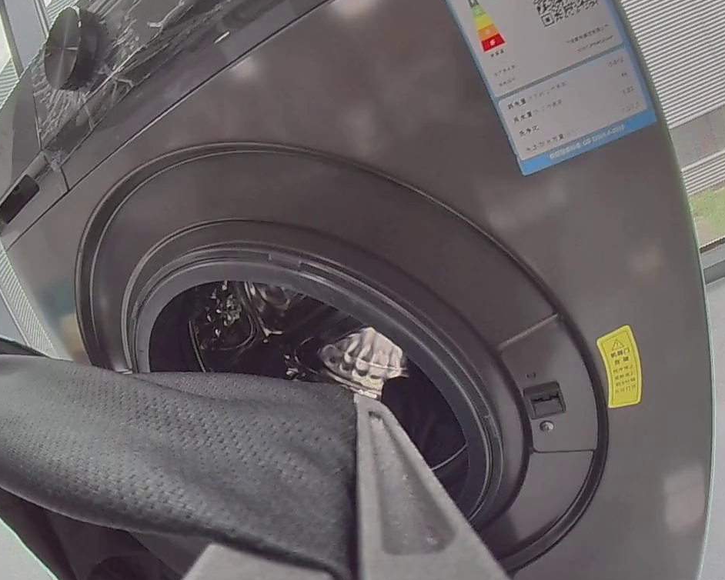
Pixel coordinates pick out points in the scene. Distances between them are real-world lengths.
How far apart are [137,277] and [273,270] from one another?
0.142 m

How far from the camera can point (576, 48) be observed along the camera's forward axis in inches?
5.45

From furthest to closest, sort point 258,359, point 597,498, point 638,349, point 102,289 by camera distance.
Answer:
1. point 258,359
2. point 102,289
3. point 597,498
4. point 638,349

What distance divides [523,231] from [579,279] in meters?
0.039

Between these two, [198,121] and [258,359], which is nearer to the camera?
[198,121]

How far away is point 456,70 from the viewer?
157 mm

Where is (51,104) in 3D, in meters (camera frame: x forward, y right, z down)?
(0.231, -0.242, -0.131)

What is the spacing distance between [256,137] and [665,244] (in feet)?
0.717

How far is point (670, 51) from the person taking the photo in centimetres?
67.5

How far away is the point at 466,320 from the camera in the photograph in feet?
0.752

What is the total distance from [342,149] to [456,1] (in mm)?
91

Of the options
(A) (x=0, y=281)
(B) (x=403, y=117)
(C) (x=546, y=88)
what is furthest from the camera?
(A) (x=0, y=281)

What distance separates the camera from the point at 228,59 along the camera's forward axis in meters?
0.182

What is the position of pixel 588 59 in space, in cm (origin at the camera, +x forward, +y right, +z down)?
(13.9, 10.0, -9.3)

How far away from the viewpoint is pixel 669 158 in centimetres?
14.9

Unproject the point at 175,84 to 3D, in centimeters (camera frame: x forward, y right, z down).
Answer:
(19.7, -11.0, -11.7)

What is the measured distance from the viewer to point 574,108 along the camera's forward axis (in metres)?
0.151

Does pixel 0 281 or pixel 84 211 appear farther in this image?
pixel 0 281

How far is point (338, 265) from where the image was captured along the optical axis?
23.7cm

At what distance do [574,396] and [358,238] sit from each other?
159mm

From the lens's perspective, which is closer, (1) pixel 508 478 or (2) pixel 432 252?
(2) pixel 432 252

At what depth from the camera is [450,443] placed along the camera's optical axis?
0.458 meters

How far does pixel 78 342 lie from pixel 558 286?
1.470ft
